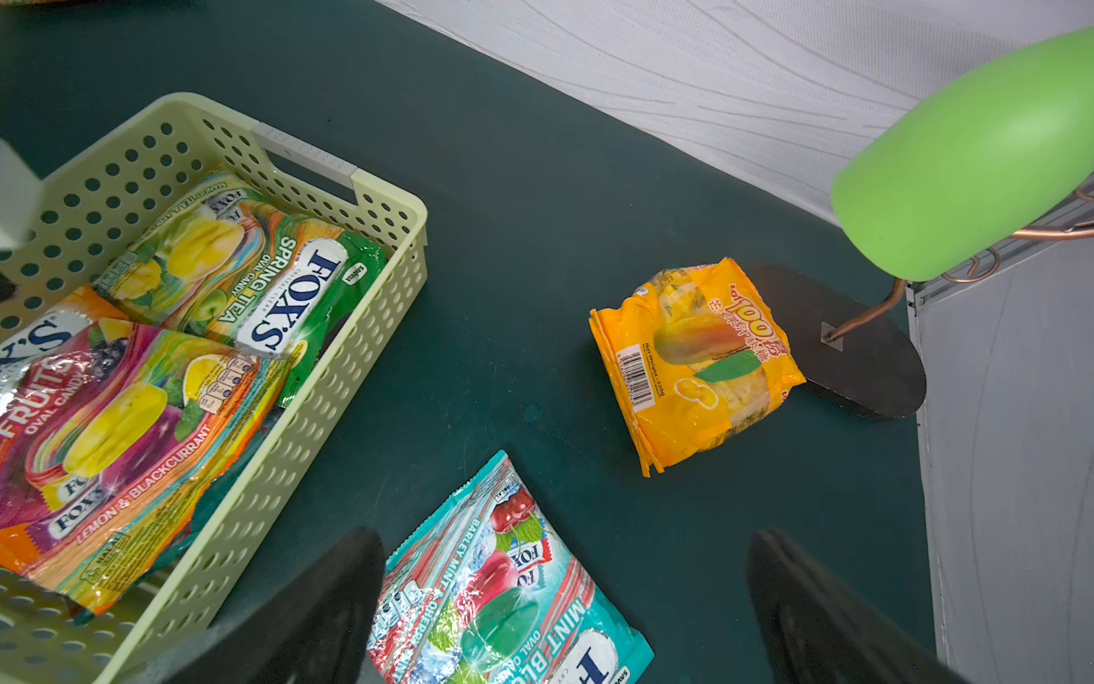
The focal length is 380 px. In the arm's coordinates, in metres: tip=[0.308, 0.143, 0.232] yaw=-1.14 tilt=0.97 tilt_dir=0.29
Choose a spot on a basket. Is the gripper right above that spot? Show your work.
Basket: pixel (108, 193)
Going straight down, the gripper lands at: (502, 553)
Gap right in the picture ≈ -0.292 m
Gap up in the picture ≈ 0.201 m
Picture right, in the arm's axes = (cos(yaw), sin(yaw)) = (cos(-1.14), sin(-1.14)) = (0.418, -0.909)
Picture up, in the arm's axes = (-sin(yaw), cos(yaw)) = (0.909, 0.418)
Move = gap right × picture right + gap up × picture up = -0.292 × (0.418, -0.909) + 0.201 × (0.909, 0.418) = (0.061, 0.349) m
Target = tip + move = (0.308, 0.143) + (0.061, 0.349) = (0.369, 0.492) m
Length of the move = √(0.061² + 0.349²) = 0.354 m
Lined up (within 0.02 m)? 0.354 ≥ 0.02, so no
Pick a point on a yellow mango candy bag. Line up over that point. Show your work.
Yellow mango candy bag: pixel (693, 345)
Going straight down, the gripper lands at: (502, 553)
Gap right in the picture ≈ 0.155 m
Gap up in the picture ≈ 0.155 m
Picture right, in the arm's axes = (cos(yaw), sin(yaw)) = (cos(-1.14), sin(-1.14)) = (0.418, -0.909)
Picture up, in the arm's axes = (-sin(yaw), cos(yaw)) = (0.909, 0.418)
Move = gap right × picture right + gap up × picture up = 0.155 × (0.418, -0.909) + 0.155 × (0.909, 0.418) = (0.206, -0.076) m
Target = tip + move = (0.308, 0.143) + (0.206, -0.076) = (0.514, 0.067) m
Length of the move = √(0.206² + (-0.076)²) = 0.220 m
Lined up already (within 0.02 m)? 0.220 ≥ 0.02, so no
